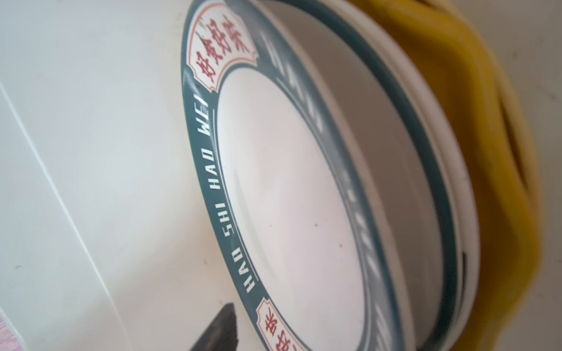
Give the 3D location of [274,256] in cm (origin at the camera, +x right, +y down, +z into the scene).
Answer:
(-0.3, 4.2, 14.2)

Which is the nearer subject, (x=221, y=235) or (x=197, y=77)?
(x=197, y=77)

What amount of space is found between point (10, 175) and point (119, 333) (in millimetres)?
117

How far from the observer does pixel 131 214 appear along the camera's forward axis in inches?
7.67

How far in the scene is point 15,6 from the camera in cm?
11.8

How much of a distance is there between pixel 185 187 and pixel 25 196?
0.086 metres

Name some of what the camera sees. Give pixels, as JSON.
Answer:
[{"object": "tilted lettered-rim plate", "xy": [282, 194]}, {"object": "yellow scalloped plate", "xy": [487, 128]}]

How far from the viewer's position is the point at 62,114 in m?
0.154

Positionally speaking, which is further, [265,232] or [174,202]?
[174,202]

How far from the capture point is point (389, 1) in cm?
6.7

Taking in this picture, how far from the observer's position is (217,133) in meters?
0.147

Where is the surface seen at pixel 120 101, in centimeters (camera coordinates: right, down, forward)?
(-9.7, -4.3, 16.4)

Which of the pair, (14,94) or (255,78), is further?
(14,94)

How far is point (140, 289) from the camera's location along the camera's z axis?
0.206 meters

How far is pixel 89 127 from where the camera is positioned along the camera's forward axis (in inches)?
6.41

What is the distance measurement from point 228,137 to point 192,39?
0.046m

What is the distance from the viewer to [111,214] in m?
0.187
